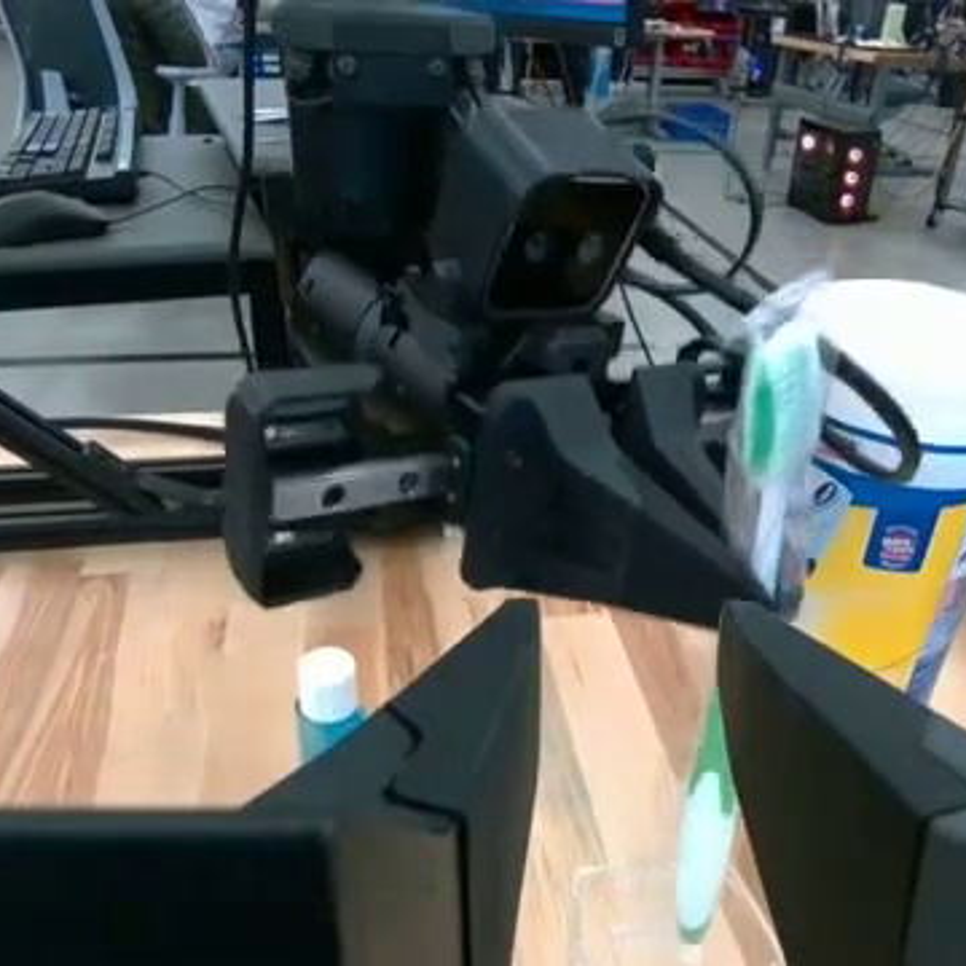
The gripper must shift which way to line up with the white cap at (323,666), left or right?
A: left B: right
A: left
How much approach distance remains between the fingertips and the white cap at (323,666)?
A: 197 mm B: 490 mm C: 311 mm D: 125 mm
A: 197 mm
